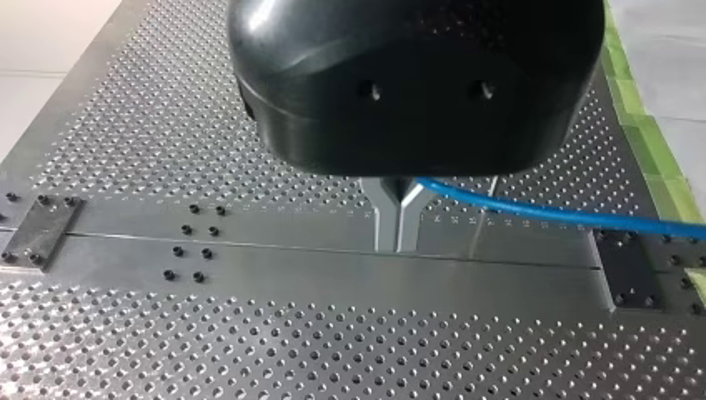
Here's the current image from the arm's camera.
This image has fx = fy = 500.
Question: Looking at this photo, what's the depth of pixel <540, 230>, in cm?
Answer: 56.6 cm

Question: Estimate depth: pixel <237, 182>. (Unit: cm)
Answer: 60.8 cm

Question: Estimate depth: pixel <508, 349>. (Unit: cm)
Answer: 47.6 cm

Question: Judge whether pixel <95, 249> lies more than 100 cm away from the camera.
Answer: no

